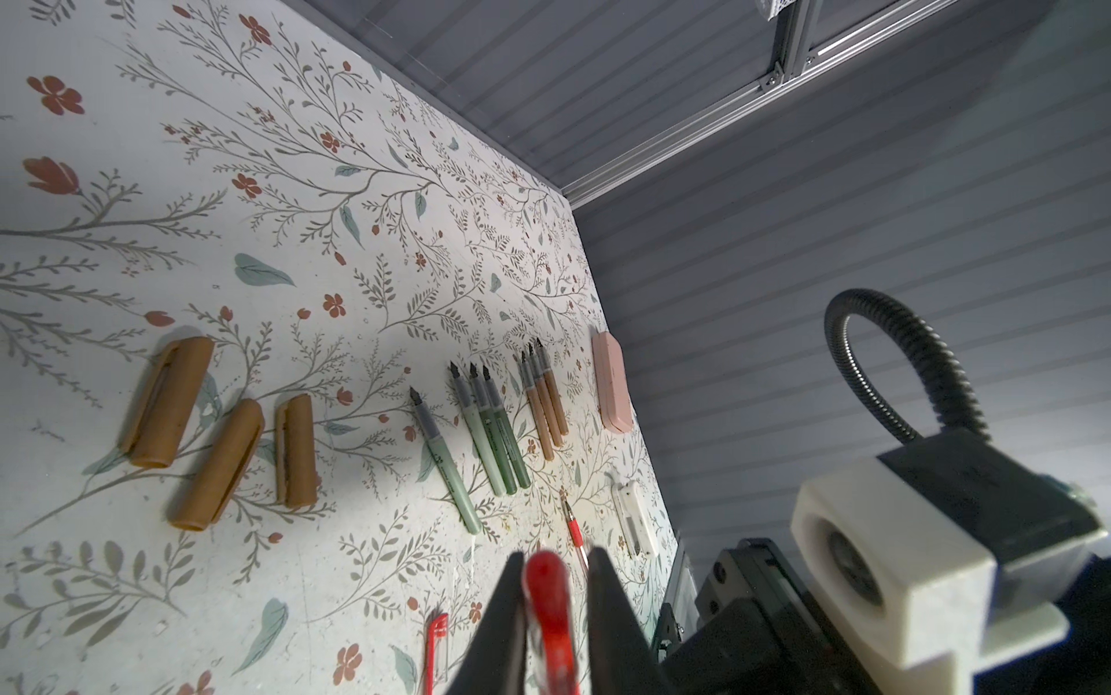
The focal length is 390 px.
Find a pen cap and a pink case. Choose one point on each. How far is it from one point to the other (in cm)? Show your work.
Pen cap: pixel (545, 586), depth ≈ 7.5 cm
Pink case: pixel (611, 386), depth ≈ 63.7 cm
Gap across the image ≈ 9.5 cm
Depth gap = 63.7 - 7.5 = 56.2 cm
Straight-line distance = sqrt(gap across the image^2 + depth gap^2) = sqrt(9.5^2 + 56.2^2) = 57.0 cm
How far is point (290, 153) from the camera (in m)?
0.270
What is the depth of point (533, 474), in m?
0.415
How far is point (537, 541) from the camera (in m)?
0.389
